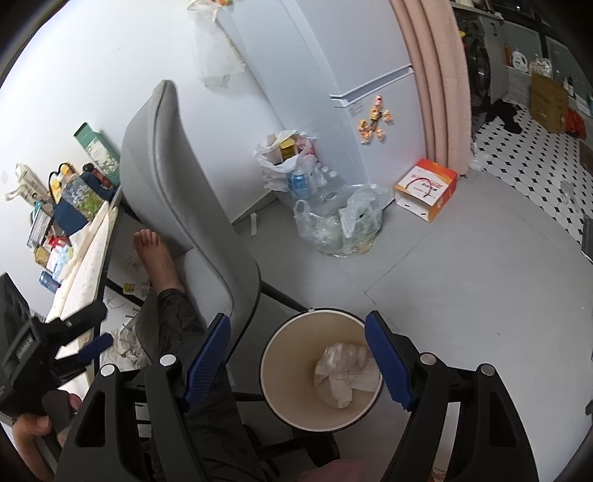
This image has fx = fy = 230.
Estimate depth: the point at (x=394, y=73). Give it in centimetres. Leave out the unit. -> 58.1
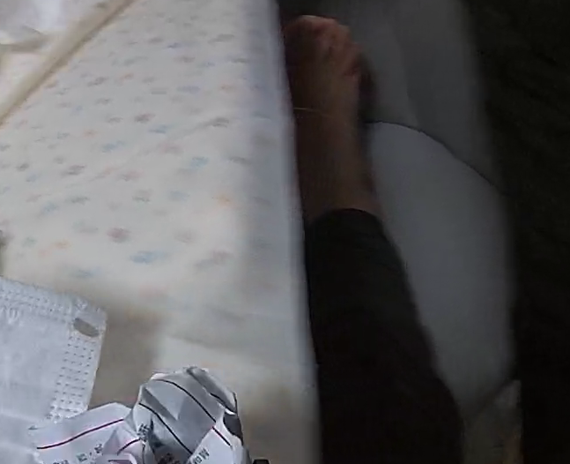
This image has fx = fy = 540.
Estimate depth: the point at (x=338, y=453). Give it in centimetres. Leave out the unit. -> 33.9
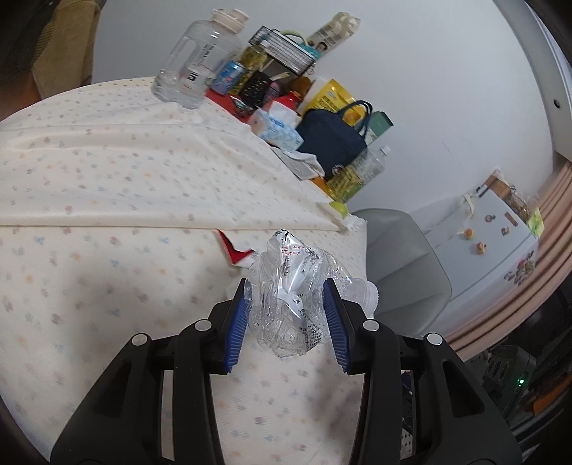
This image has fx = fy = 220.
Estimate depth: the point at (x=387, y=102). Give it in centimetres. Leave out the unit. -> 81.2
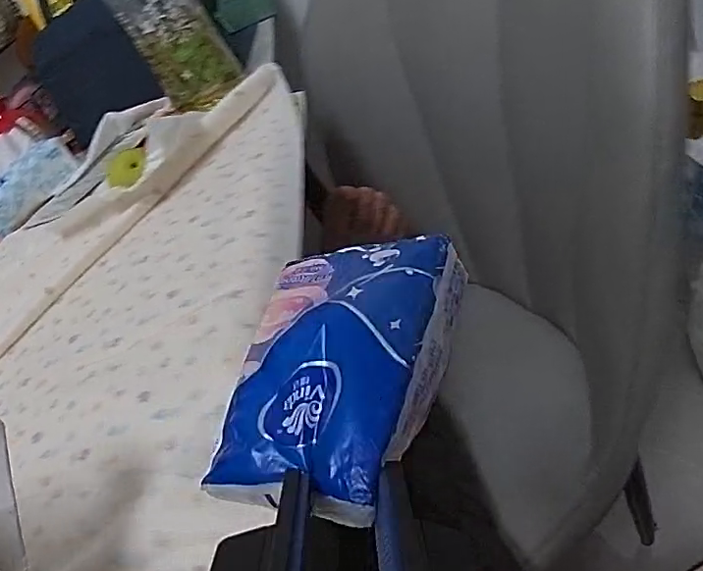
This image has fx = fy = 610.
Estimate depth: the point at (x=262, y=357). Give it in centimetres. Leave out the unit. -> 13.9
